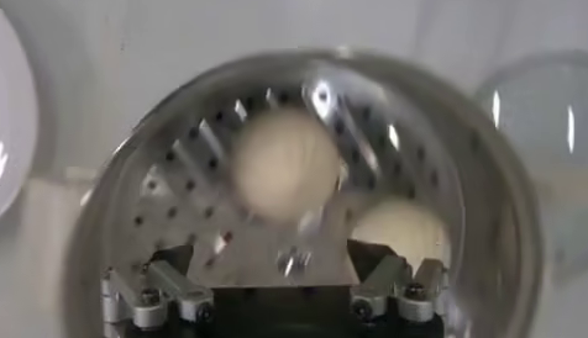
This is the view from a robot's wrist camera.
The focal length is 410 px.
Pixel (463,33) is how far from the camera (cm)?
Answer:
45.6 centimetres from the camera.
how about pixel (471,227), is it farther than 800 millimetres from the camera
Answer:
Nope
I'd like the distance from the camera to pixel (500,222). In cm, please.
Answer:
The depth is 29.9 centimetres.
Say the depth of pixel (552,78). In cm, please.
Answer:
Close to 49.2 centimetres.
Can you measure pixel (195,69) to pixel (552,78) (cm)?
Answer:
About 40.8 centimetres, straight-line.
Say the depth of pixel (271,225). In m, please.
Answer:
About 0.309 metres.
